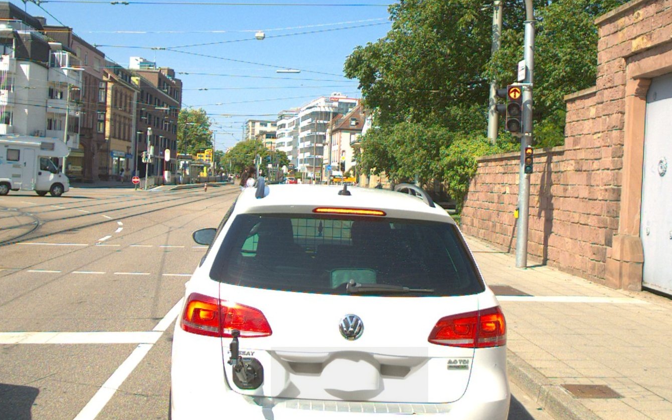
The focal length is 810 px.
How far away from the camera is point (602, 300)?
10.5 metres

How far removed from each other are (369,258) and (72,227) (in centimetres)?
1914

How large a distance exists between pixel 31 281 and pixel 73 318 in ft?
10.2

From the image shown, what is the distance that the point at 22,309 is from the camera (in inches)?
343

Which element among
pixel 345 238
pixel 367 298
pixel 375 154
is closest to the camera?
pixel 367 298

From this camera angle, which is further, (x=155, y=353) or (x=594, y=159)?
(x=594, y=159)

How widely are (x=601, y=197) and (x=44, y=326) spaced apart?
336 inches

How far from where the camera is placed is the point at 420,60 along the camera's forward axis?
26.5 m

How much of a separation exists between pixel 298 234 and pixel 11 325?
523cm

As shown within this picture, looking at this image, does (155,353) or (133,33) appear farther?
(133,33)

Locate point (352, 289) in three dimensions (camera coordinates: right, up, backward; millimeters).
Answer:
(75, -338, -3612)

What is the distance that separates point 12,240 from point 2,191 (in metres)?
25.2

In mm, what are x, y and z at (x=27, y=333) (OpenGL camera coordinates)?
(-2878, -1095, -7531)

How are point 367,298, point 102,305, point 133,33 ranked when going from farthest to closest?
1. point 133,33
2. point 102,305
3. point 367,298

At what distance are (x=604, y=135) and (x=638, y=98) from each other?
3.47 ft

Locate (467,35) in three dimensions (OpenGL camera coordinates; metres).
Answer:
(4.01, 5.09, -24.65)

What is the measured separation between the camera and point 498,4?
79.4 feet

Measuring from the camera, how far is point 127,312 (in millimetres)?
8685

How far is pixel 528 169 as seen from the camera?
1447 centimetres

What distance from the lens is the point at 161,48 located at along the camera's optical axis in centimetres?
2709

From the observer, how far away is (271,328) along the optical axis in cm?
368

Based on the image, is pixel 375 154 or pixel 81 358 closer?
pixel 81 358

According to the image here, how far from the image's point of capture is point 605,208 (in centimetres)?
1244
